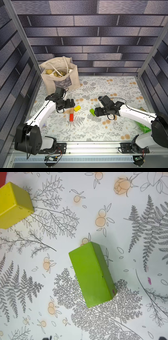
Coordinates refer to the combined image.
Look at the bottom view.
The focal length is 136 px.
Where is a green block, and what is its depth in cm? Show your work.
Position in the image: (92, 273)
Opposite edges: (82, 245), (103, 302)
Size in the image = sqrt((103 - 82)**2 + (302 - 245)**2) = 61 px
True size ~ 6.1 cm
Distance from the camera = focal length * true size / size in the image = 136 * 6.1 / 61 = 13.6 cm
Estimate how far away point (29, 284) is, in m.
0.204
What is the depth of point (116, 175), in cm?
16.0
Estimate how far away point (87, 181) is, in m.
0.171
